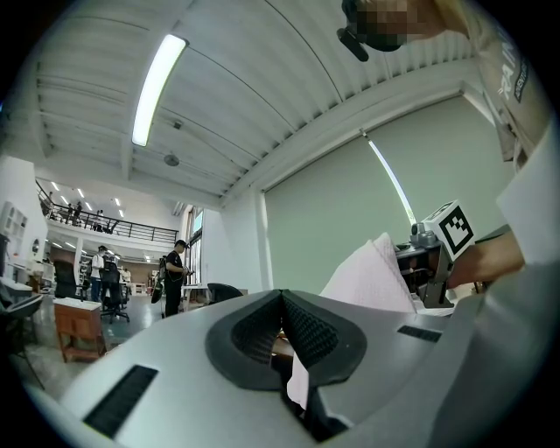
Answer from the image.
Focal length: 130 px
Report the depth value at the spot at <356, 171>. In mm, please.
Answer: 1353
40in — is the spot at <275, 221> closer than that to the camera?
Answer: no
